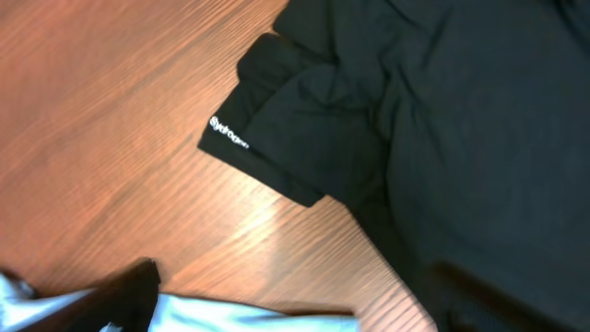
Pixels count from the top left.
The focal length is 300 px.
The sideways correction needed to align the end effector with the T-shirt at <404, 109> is 12.6 centimetres to the right.
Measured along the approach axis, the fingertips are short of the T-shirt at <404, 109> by 26.5 centimetres.
